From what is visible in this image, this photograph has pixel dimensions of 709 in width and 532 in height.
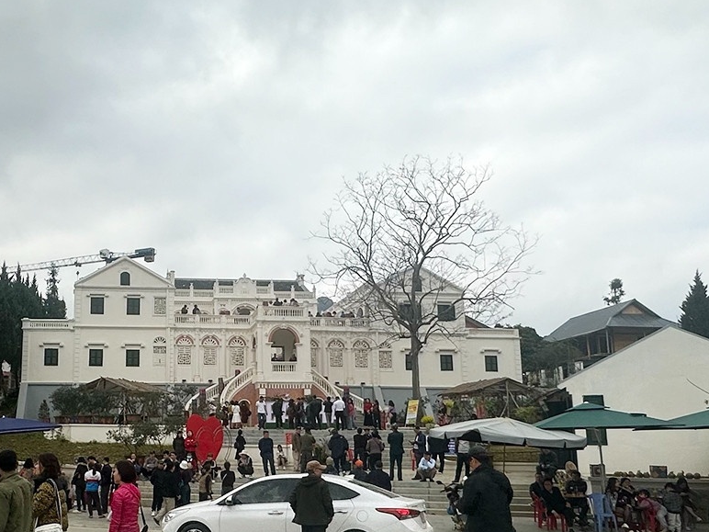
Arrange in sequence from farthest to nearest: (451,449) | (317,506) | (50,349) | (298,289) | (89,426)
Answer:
(298,289), (50,349), (89,426), (451,449), (317,506)

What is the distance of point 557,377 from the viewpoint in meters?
46.0

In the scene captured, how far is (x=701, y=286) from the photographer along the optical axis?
65625 mm

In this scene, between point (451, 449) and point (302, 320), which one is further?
point (302, 320)

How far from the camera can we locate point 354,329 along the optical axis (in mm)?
50477

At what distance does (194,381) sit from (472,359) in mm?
18715

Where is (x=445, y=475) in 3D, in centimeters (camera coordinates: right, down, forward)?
(287, 705, 2616)

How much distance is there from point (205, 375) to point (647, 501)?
109 feet

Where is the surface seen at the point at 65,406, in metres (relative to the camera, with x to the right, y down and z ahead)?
(-14.66, 7.14, 36.44)

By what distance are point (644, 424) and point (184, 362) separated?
33847 millimetres

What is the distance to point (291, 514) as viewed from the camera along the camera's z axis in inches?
454

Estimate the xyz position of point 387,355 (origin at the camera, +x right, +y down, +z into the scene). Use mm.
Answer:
(1812, 5975, 51354)

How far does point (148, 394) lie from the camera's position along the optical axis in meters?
36.3

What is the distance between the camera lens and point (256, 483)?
12.0m

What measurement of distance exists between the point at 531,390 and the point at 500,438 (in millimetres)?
16033

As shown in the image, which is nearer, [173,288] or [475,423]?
[475,423]

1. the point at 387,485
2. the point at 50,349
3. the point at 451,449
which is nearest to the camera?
the point at 387,485

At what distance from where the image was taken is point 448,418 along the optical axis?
1287 inches

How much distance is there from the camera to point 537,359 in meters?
62.4

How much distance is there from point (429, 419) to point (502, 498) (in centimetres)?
2322

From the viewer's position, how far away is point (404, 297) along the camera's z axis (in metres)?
41.7

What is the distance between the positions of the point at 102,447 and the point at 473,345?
2892 cm

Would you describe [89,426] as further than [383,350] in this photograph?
No
